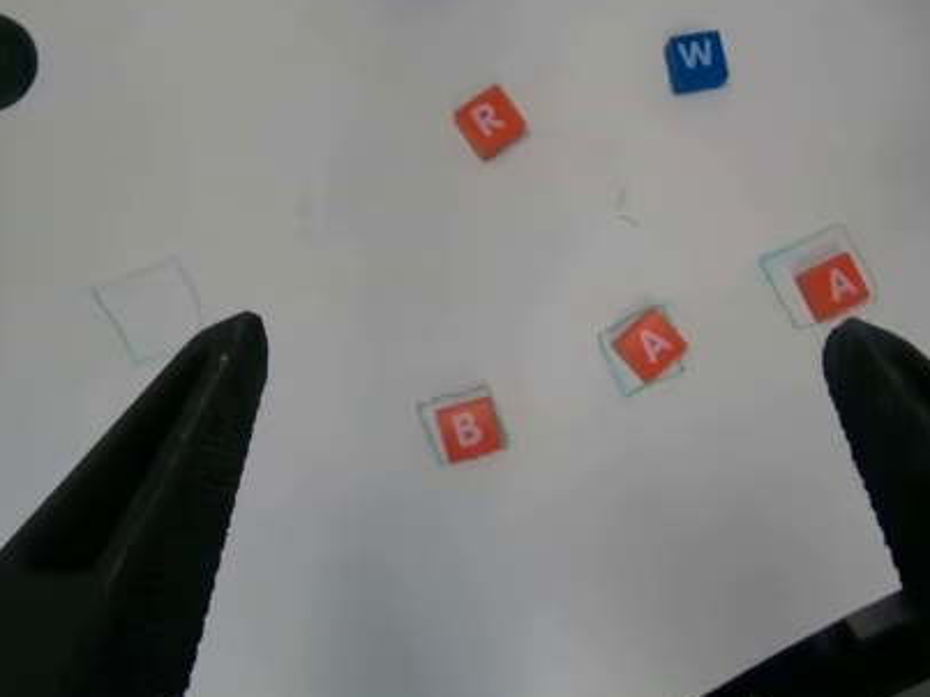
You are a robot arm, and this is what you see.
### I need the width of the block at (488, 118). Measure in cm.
3.3cm.

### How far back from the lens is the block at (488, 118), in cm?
42.0cm.

